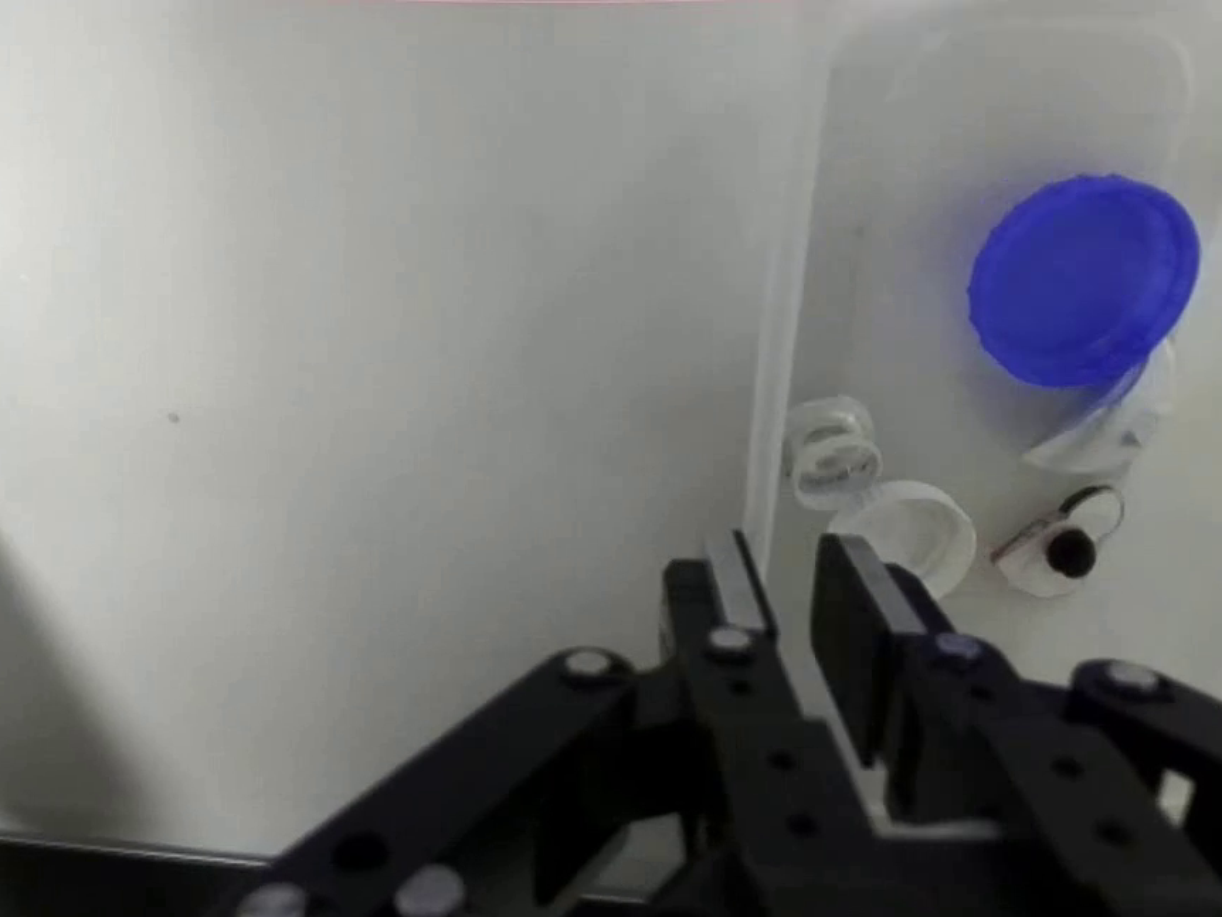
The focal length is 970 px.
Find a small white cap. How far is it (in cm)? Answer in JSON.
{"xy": [907, 519], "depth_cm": 23.3}
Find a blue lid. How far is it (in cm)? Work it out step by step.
Location: (1090, 252)
Opposite edges: (1013, 207), (1154, 348)
Size in the image = sqrt((1154 - 1013)^2 + (348 - 207)^2) = 199 px
Physical size: about 4.3 cm
Distance = focal length * physical size / size in the image = 970 * 4.3 / 199 = 21.0 cm
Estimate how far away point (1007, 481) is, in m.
0.23
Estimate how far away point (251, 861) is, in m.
0.34
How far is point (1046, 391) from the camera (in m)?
0.21
